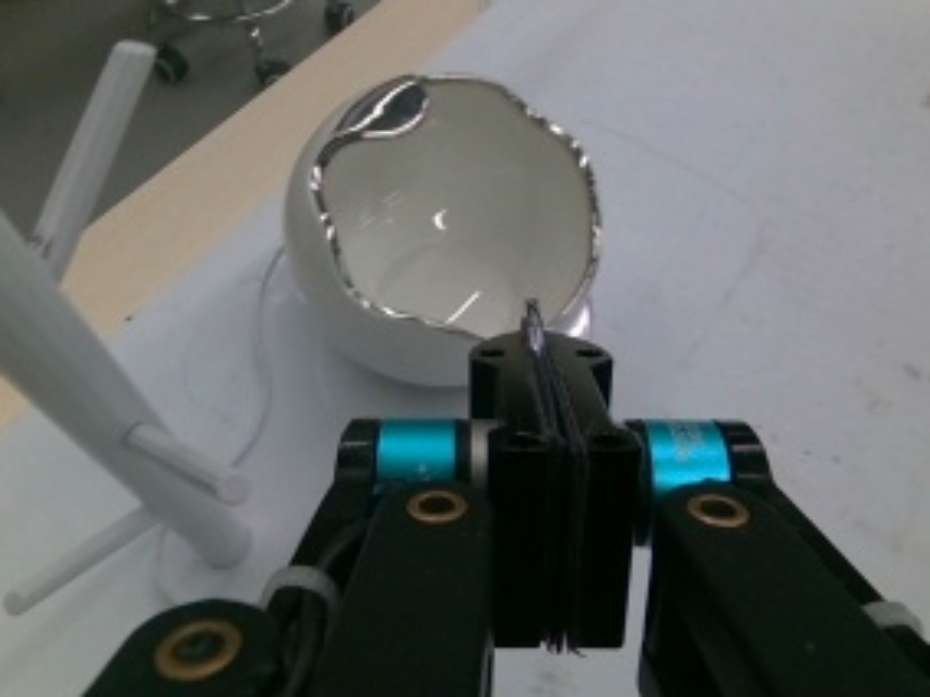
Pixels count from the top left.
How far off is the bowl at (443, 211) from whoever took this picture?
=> 34.5 cm.
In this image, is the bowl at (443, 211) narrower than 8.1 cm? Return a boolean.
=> False
